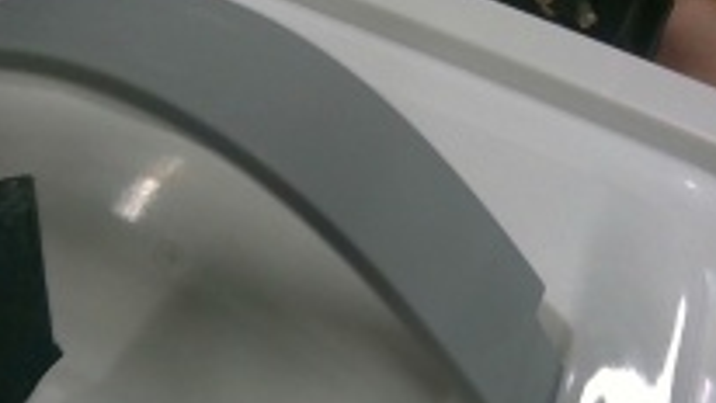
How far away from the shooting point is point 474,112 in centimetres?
17.5

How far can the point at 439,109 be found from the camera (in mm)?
174

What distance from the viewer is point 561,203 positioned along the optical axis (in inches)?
6.47

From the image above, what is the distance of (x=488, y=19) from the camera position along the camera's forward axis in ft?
0.596

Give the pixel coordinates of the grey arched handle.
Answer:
[297,133]

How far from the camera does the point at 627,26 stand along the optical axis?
0.231 m

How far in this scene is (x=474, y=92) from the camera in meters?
0.178

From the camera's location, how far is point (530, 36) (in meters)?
0.181
